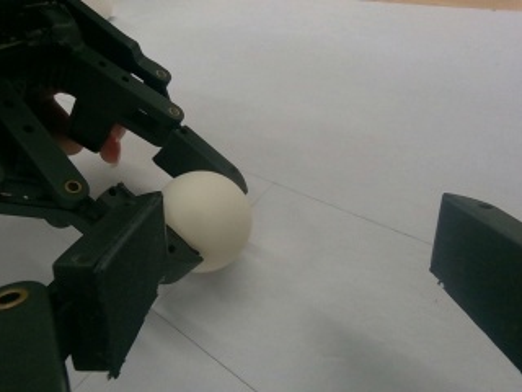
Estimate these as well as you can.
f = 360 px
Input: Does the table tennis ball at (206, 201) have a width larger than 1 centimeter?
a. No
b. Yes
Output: b. Yes
